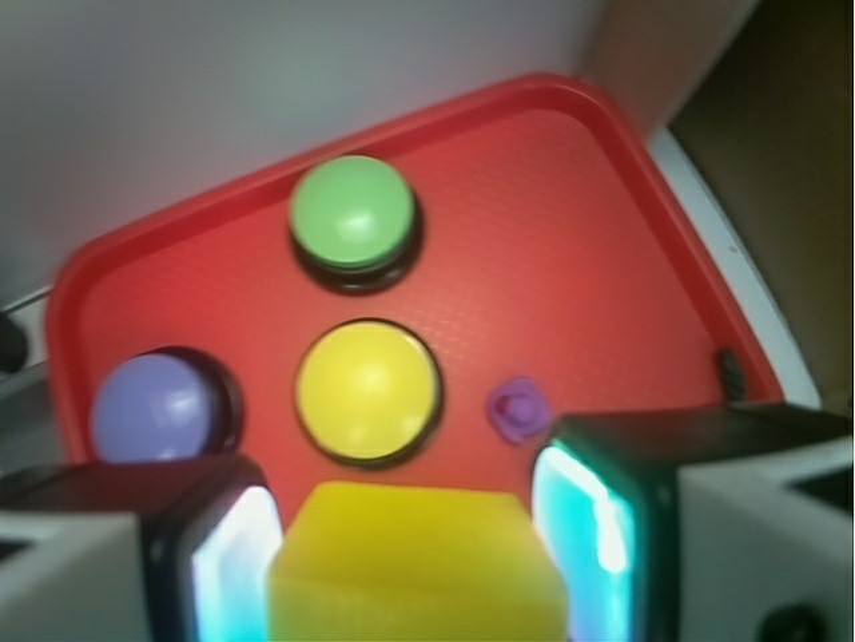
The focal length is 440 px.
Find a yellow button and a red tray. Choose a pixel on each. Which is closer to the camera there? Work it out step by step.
Yellow button: pixel (369, 384), depth ≈ 23.5 cm
Red tray: pixel (565, 273), depth ≈ 28.1 cm
Comparison: 23.5 < 28.1
Closer to the camera: yellow button
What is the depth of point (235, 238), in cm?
29.2
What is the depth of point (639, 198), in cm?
28.7
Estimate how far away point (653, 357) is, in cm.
26.7
